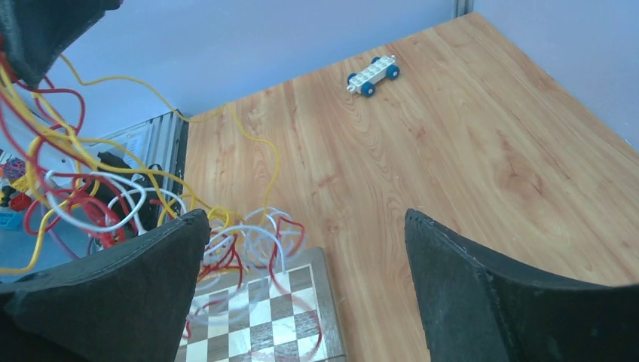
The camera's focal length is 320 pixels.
The depth of point (276, 243) is 49.7 centimetres.
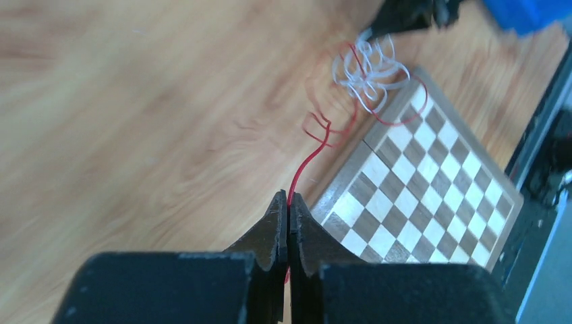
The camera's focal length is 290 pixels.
The depth of point (47, 187) is 24.8 centimetres.
